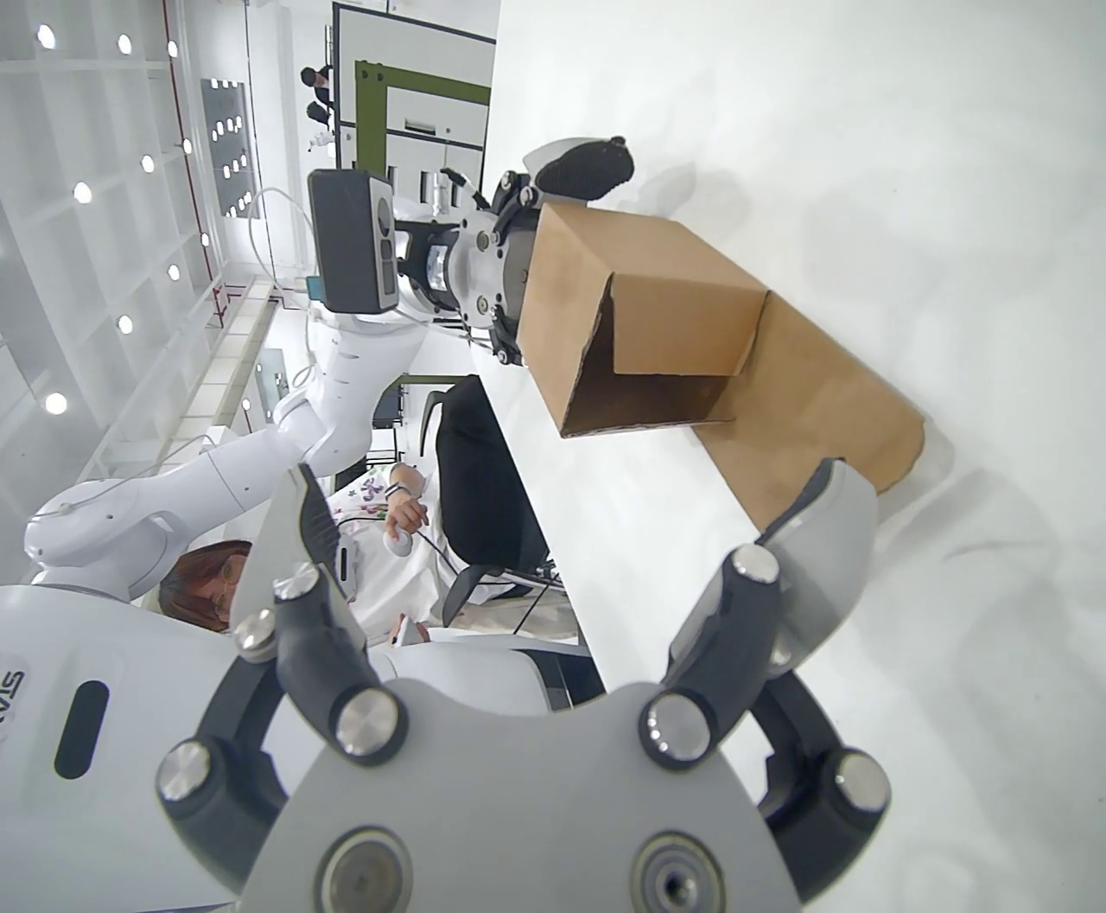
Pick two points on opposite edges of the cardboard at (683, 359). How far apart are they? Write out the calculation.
True size: about 17.5 cm
Opposite edges: (527, 286), (912, 466)
Size in the image = sqrt((912 - 527)^2 + (466 - 286)^2) = 425 px
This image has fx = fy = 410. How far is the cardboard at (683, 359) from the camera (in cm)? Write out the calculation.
Distance from the camera = focal length * true size / size in the image = 410 * 17.5 / 425 = 16.9 cm
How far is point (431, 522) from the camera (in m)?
0.939
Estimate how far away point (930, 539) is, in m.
0.121
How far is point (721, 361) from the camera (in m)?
0.179
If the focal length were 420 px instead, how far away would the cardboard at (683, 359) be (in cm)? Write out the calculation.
Distance from the camera = focal length * true size / size in the image = 420 * 17.5 / 425 = 17.3 cm
